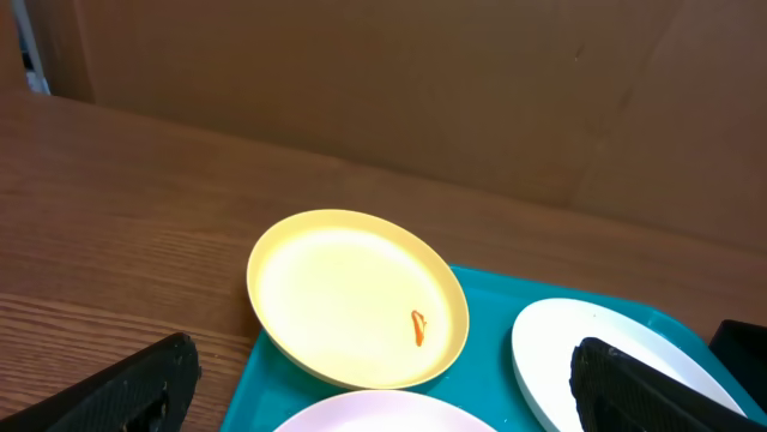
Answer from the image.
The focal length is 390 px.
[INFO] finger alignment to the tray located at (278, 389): 7.0 cm left, then 14.4 cm down
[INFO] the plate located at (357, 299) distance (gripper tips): 24.3 cm
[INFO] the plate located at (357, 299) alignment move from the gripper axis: 2.3 cm left, then 13.9 cm down
